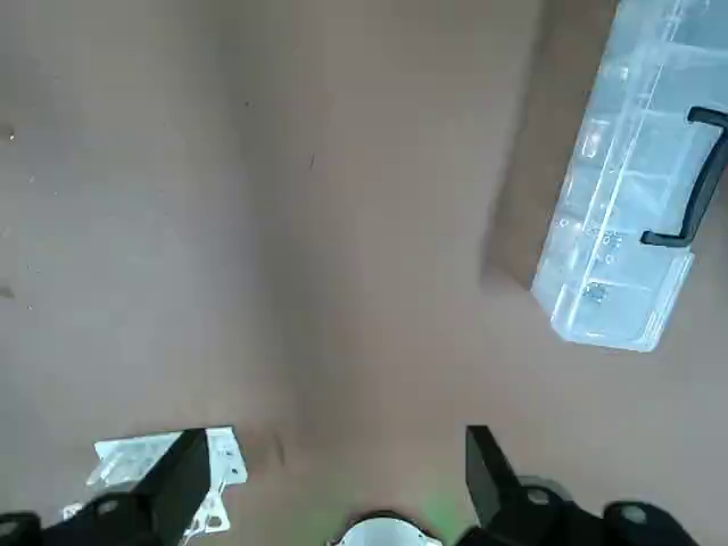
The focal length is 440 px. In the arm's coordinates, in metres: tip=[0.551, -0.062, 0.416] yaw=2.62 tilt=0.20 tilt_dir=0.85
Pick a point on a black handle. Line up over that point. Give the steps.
Black handle: at (706, 187)
Where the gripper would land: (372, 217)
Error right in the picture ~ 0.320 m
Error up in the picture ~ 0.050 m
Picture right, in the arm's axes = (cos(yaw), sin(yaw)) = (cos(2.62), sin(2.62)) = (-0.867, 0.498)
Picture up, in the arm's axes = (-sin(yaw), cos(yaw)) = (-0.498, -0.867)
Move = error right * picture right + error up * picture up = 0.320 * (-0.867, 0.498) + 0.050 * (-0.498, -0.867) = (-0.302, 0.116) m
New position = tip + move = (0.551, -0.062) + (-0.302, 0.116) = (0.249, 0.054) m
Distance to move = sqrt((-0.302)**2 + 0.116**2) = 0.324 m
Already lined up (within 0.02 m)? 0.324 >= 0.02, so no
